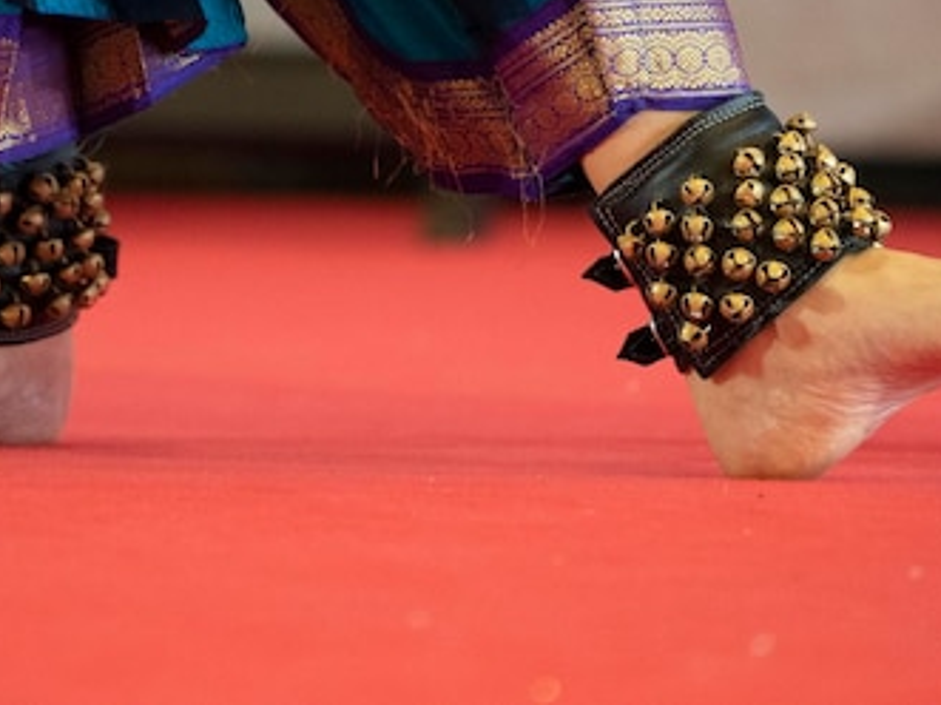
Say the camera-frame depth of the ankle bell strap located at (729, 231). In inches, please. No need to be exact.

about 74 inches

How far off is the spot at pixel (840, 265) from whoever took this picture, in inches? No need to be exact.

about 74 inches

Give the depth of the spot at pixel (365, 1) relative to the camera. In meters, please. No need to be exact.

about 2.11 meters

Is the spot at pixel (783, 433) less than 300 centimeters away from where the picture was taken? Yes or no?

yes

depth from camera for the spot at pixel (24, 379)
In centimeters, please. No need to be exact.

about 214 centimeters

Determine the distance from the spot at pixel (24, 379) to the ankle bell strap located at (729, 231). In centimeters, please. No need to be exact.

about 43 centimeters

